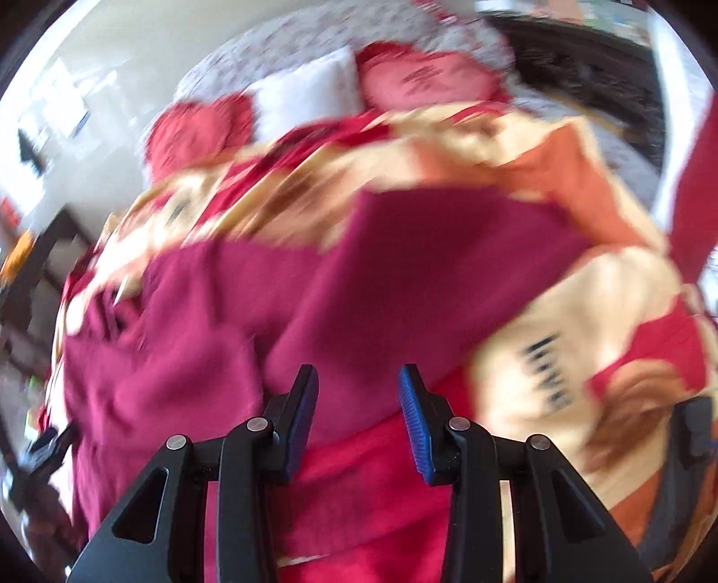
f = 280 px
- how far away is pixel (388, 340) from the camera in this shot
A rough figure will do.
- 6 in.
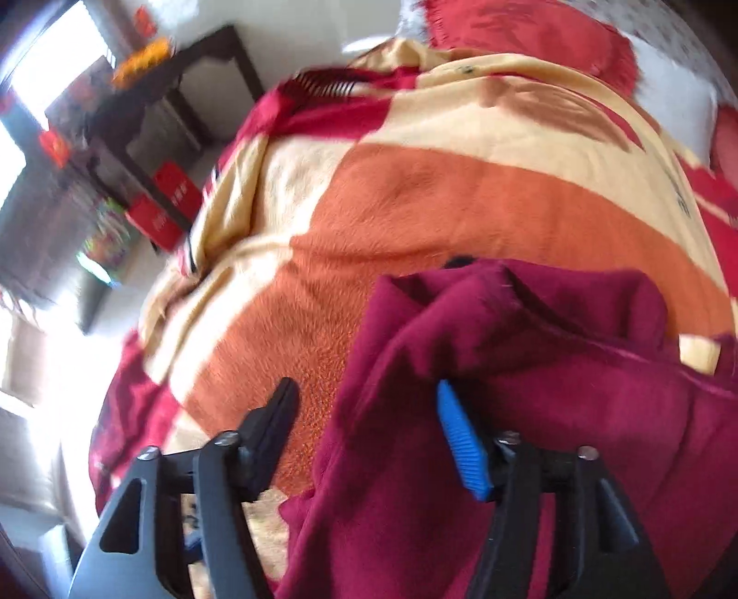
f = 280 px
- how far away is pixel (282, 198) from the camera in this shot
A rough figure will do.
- 8 in.
